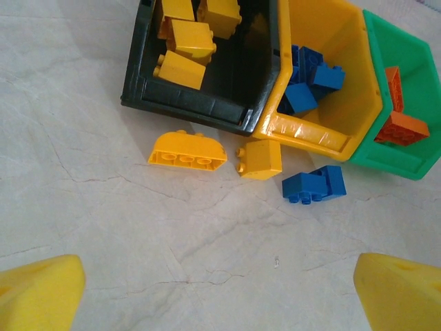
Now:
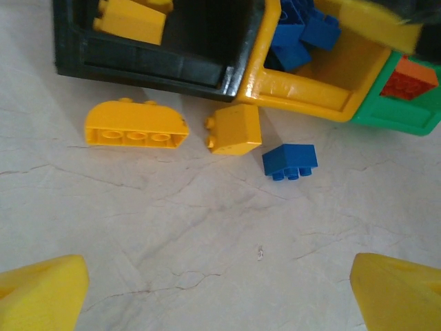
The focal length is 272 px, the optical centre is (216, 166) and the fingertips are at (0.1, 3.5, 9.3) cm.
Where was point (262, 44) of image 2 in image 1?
[276, 94]
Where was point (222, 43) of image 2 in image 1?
[248, 92]
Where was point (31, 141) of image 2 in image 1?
[109, 157]
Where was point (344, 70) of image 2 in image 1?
[344, 118]
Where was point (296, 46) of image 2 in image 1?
[307, 95]
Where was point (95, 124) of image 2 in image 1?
[159, 148]
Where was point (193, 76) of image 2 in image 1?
[221, 114]
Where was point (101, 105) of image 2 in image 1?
[165, 134]
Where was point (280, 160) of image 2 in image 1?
[297, 185]
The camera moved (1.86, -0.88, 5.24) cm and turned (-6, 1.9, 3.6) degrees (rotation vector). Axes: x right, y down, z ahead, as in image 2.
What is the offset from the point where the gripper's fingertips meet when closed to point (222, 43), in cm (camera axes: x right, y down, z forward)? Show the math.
Same point in image 1: (248, 92)
Lens distortion: small
Corrected for the turn = (248, 92) rotated by (6, -1.9, -3.6) degrees = (234, 59)
Shift in y = 59 - 43 = 16 px
Pixels from centre = 59 - 166 = -107 px
Depth = (focal length · move down - pixels from centre · move ahead) / shift = (272 · (-0.88) - (-107) · 5.24) / 16 = (-239.36 - (-560.68)) / 16 = 321.32 / 16 = 20.1 cm
Right of the camera = (x - centre x) · depth / focal length = (222 - 216) · 20.1 / 272 = 0.4 cm
Down from the camera = (y - centre y) · depth / focal length = (43 - 166) · 20.1 / 272 = -9.1 cm
From the fingertips = (right, down, depth) - fingertips = (0.4, -9.1, 20.1) - (0.1, 3.5, 9.3) = (0.3, -12.6, 10.8) cm
Between the fingers? no
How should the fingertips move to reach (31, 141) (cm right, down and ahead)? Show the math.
Same point in image 1: (109, 157)
Lens distortion: small
Corrected for the turn = (109, 157) rotated by (6, -1.9, -3.6) degrees = (96, 135)
Shift in x = 96 - 31 = 65 px
Pixels from centre = 96 - 216 = -120 px
Depth = (focal length · move right - pixels from centre · move ahead) / shift = (272 · 1.86 - (-120) · 5.24) / 65 = (505.92 - (-628.8)) / 65 = 1134.72 / 65 = 17.5 cm
Right of the camera ≈ -12.1 cm
Down from the camera ≈ -1.7 cm
From the fingertips = (right, down, depth) - fingertips = (-12.1, -1.7, 17.5) - (0.1, 3.5, 9.3) = (-12.2, -5.2, 8.2) cm
Between the fingers? no
